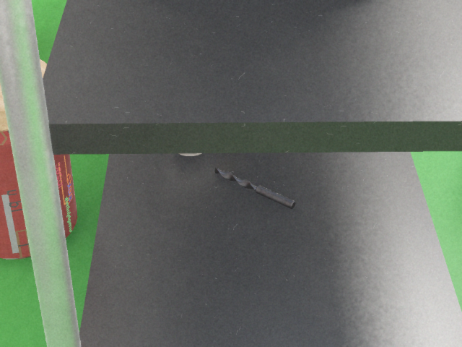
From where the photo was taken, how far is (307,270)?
461 mm

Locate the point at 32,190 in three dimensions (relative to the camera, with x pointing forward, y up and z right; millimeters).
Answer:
(323, -6, -74)

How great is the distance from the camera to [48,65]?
0.349m

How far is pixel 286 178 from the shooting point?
0.528 m

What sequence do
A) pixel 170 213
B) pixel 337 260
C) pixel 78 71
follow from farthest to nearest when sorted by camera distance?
pixel 170 213 → pixel 337 260 → pixel 78 71

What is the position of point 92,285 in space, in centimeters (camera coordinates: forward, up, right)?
(45.2, -5.8, -7.2)

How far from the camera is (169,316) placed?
43.4 centimetres

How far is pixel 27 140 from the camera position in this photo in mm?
310

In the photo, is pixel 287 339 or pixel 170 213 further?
pixel 170 213

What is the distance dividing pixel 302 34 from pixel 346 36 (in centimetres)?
1.9

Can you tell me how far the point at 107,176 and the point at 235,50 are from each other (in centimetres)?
19.4

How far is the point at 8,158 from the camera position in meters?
0.442

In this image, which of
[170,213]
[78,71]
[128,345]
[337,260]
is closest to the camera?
[78,71]

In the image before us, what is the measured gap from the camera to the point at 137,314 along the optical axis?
43.5 centimetres

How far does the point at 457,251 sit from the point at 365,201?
0.059 m

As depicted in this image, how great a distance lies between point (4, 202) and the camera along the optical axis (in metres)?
0.457

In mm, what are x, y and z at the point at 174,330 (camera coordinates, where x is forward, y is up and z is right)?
(427, -77, -28)

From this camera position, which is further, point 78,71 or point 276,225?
point 276,225

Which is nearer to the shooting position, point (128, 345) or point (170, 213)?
point (128, 345)

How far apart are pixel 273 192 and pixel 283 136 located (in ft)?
0.623

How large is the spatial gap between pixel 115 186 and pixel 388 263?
6.62 inches

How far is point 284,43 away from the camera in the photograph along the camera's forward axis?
0.364 m

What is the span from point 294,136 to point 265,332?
5.51 inches
